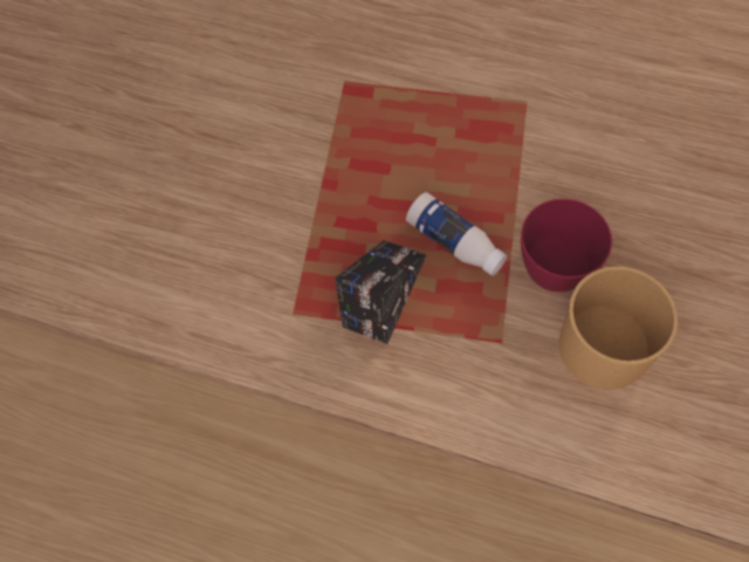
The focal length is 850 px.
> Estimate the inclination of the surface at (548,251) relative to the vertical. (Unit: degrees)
approximately 90°
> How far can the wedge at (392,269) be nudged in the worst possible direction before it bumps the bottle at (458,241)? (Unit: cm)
approximately 2.0 cm
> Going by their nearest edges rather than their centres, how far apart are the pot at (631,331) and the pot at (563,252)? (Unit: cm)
approximately 1.1 cm
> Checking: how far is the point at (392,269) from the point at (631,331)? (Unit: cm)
approximately 29.0 cm
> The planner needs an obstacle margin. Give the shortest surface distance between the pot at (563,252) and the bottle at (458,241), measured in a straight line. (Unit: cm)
approximately 1.8 cm
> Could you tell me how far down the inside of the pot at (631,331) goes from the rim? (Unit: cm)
approximately 9.0 cm
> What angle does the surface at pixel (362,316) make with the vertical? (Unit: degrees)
approximately 0°
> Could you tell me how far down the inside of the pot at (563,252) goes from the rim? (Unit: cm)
approximately 6.5 cm
